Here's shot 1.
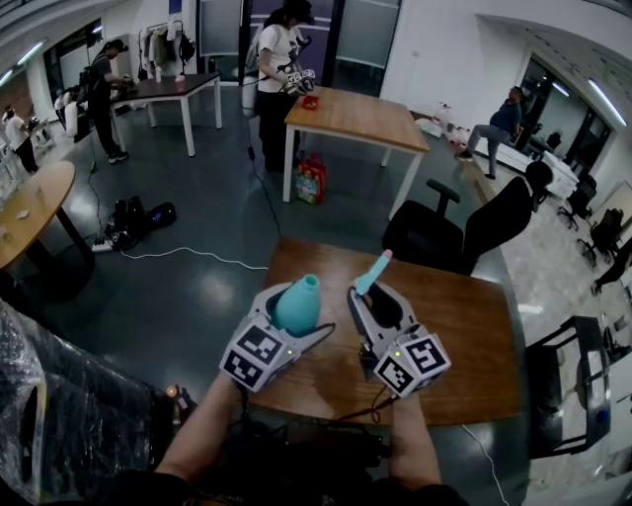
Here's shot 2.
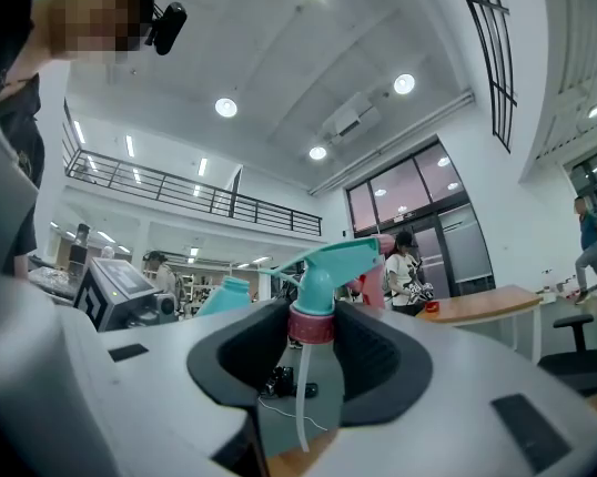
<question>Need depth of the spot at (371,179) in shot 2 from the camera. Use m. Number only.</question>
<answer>4.54</answer>
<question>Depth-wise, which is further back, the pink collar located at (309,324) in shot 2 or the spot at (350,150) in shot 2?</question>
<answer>spot at (350,150) in shot 2</answer>
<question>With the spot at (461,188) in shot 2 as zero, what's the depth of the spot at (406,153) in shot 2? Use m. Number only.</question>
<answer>0.95</answer>
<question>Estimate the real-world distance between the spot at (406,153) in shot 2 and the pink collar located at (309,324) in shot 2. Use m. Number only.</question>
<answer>4.99</answer>
